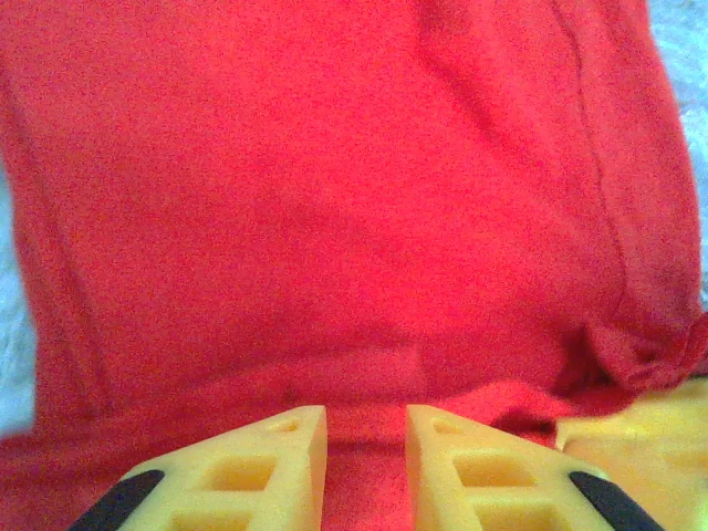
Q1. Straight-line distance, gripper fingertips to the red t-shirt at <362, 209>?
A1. Around 2.5 inches, I'd say.

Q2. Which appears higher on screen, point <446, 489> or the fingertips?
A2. In the 2D image, the fingertips appear higher than point <446, 489>.

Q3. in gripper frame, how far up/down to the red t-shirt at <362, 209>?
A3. The gripper should go 1.2 inches up.

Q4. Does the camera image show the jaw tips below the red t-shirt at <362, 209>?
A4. Yes.

